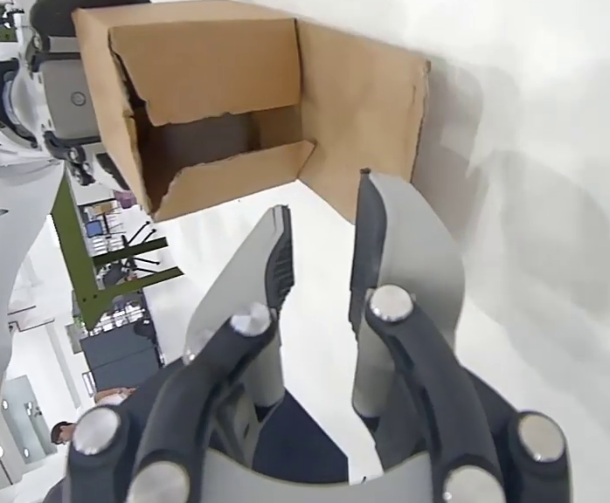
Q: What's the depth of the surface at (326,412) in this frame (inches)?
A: About 13.1 inches.
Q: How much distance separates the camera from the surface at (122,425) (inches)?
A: About 2.9 inches.
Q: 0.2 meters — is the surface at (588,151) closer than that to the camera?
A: Yes.
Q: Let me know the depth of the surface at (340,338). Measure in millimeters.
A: About 262 millimeters.
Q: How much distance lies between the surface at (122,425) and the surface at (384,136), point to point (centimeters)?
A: About 11.3 centimeters.
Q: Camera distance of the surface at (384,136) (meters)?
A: About 0.142 meters.
